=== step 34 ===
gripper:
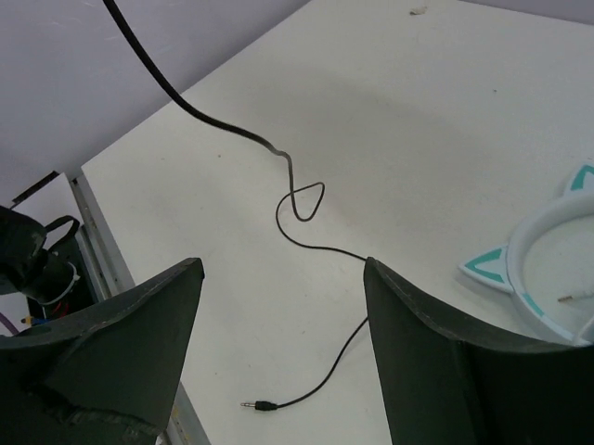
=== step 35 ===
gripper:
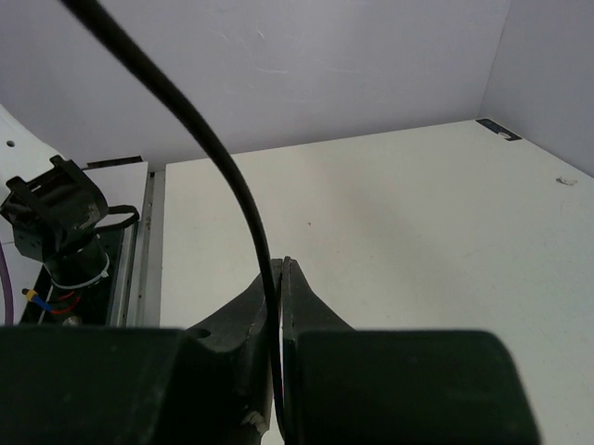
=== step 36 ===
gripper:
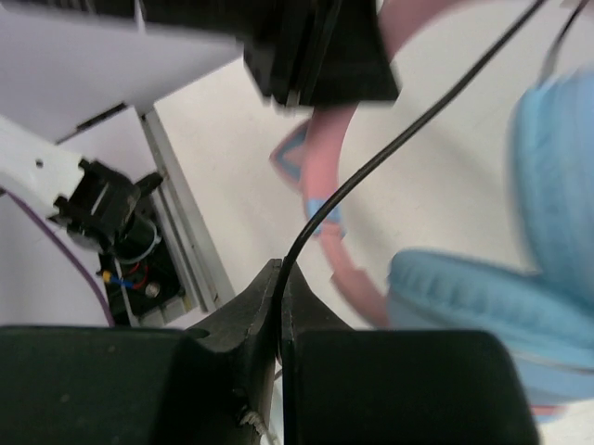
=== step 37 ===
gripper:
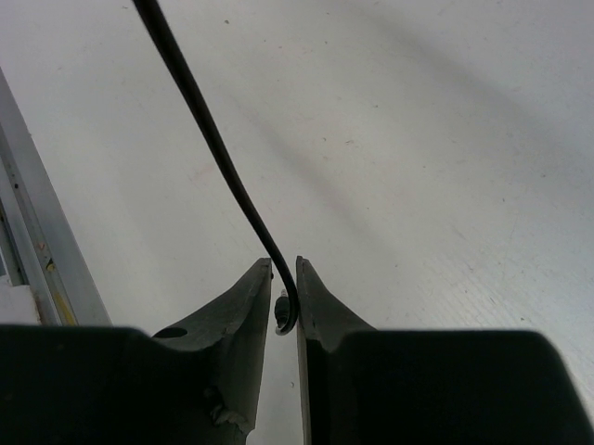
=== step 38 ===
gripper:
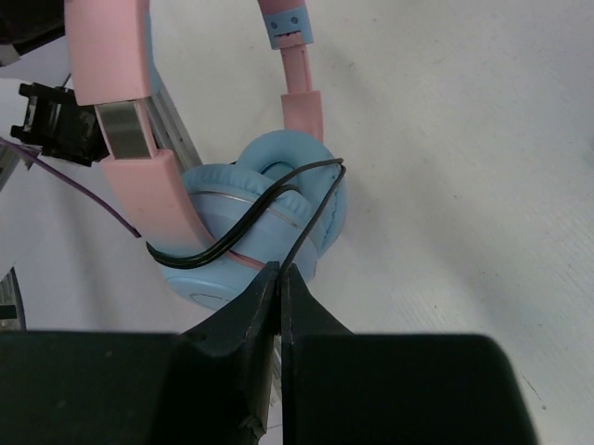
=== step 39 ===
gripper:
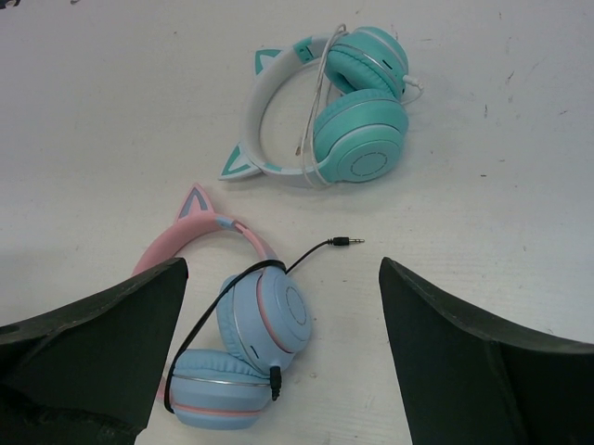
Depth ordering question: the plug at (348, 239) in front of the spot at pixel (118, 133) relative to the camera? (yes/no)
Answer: yes
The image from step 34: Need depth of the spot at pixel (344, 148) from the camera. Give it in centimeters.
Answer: 51.1 cm or so.
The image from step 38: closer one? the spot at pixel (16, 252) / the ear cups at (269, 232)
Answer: The closer one is the ear cups at (269, 232).
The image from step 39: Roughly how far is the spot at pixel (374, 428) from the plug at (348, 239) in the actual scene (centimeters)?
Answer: 16.2 cm or so.
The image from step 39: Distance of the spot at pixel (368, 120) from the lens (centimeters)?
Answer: Roughly 29.9 cm.
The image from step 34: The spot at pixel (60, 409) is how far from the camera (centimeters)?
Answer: 6.4 cm from the camera.
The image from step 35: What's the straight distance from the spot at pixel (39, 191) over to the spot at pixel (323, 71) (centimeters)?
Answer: Around 51.9 cm, point to point.
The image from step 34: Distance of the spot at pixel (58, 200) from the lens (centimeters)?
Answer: It's 66.2 cm away.
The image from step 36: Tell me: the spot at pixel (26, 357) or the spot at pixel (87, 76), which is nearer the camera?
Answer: The nearer one is the spot at pixel (26, 357).
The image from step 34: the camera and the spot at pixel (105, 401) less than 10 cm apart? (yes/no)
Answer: yes
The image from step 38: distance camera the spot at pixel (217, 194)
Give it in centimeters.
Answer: Depth: 15.6 cm.
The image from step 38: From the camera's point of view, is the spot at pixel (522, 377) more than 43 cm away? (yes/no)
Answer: no
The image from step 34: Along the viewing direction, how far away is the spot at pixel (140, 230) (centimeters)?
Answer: The spot at pixel (140, 230) sits about 55.0 cm away.
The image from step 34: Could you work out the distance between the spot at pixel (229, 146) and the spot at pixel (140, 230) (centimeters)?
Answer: Straight line: 19.4 cm.
